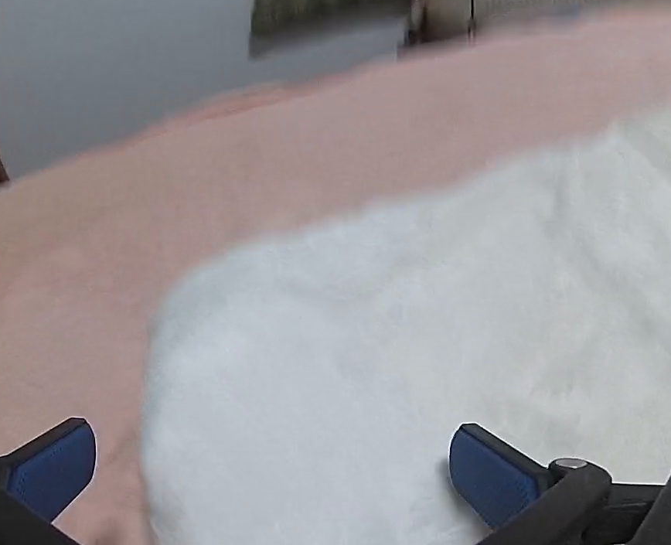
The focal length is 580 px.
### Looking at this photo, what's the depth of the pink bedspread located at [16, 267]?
The camera is 0.366 m from the pink bedspread located at [16, 267].

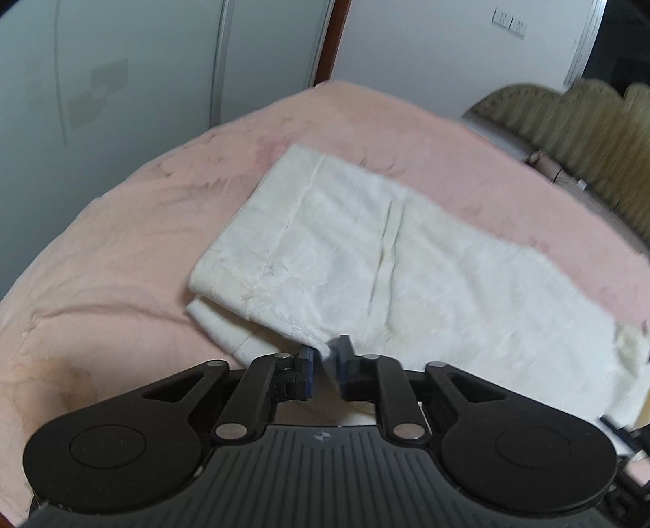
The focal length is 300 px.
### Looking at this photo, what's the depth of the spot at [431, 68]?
The camera is 1.151 m from the spot at [431, 68].

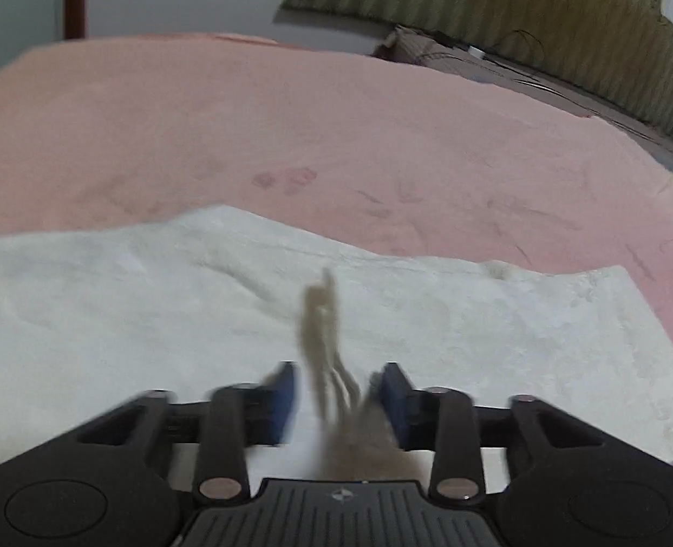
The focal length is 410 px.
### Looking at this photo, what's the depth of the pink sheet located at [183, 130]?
The camera is 0.314 m from the pink sheet located at [183, 130].

